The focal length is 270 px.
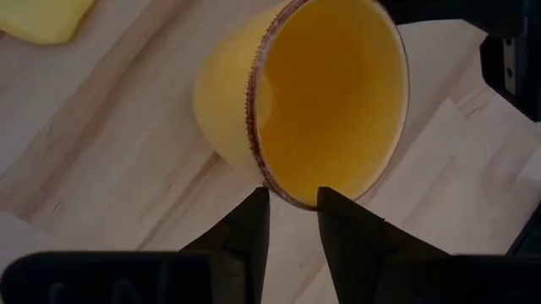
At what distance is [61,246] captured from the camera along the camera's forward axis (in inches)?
6.91

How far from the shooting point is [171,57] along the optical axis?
0.589ft

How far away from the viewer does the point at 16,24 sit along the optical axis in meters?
0.143

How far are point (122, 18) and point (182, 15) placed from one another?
0.036m

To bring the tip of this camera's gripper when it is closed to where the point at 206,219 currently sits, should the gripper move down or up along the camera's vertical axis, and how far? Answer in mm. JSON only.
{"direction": "down", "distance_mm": 29}

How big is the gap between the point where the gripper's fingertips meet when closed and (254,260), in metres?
0.044

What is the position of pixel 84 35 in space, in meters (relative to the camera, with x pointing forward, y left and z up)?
(0.163, 0.113, 0.073)

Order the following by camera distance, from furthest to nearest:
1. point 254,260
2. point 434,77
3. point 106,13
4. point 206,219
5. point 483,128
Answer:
point 483,128 → point 434,77 → point 206,219 → point 106,13 → point 254,260

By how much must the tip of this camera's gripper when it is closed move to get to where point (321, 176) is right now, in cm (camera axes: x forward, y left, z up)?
(2.8, -1.5, 0.8)

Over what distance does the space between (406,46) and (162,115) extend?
20.6 centimetres

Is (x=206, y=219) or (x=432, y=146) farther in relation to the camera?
(x=432, y=146)

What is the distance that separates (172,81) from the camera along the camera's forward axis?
0.596 ft

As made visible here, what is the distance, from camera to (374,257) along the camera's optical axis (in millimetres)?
61

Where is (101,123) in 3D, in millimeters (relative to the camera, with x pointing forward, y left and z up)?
(173, 109, 20)

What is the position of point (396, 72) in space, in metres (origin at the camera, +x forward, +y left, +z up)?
(0.122, -0.056, 0.037)

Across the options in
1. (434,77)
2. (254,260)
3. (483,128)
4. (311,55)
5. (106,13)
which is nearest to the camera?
(254,260)

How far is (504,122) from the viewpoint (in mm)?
280

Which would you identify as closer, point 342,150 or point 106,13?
point 342,150

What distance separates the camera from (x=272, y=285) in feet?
0.741

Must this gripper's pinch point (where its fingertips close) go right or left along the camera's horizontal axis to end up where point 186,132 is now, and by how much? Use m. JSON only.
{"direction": "left", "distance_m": 0.069}

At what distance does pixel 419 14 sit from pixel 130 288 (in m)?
0.149

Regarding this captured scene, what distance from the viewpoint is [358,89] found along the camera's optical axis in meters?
0.139

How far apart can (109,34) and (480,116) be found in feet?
1.070

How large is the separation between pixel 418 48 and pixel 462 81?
6.2cm

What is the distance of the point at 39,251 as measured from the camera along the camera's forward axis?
0.172 metres

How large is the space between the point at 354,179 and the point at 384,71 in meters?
0.052

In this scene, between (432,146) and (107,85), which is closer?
(107,85)
